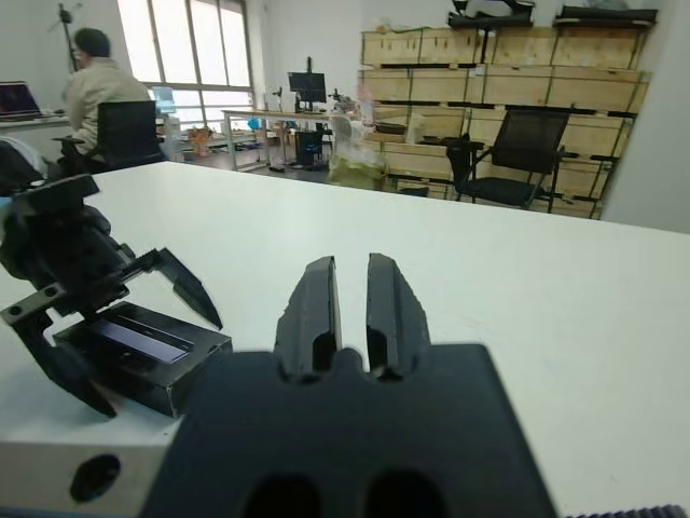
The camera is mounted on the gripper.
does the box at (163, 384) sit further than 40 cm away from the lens No.
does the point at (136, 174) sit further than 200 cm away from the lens No.
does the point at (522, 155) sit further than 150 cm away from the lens Yes.
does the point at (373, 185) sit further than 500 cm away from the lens No.
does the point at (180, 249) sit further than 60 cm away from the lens No.
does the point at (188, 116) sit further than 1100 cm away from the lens No.
